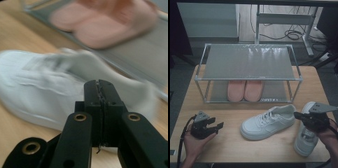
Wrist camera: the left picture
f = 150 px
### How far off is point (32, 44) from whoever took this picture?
The depth is 36.8 centimetres.

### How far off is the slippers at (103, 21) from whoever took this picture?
The depth is 37.1 centimetres.

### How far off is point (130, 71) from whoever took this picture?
The depth is 30.6 centimetres.

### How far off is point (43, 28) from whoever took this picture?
The depth is 41.1 centimetres.

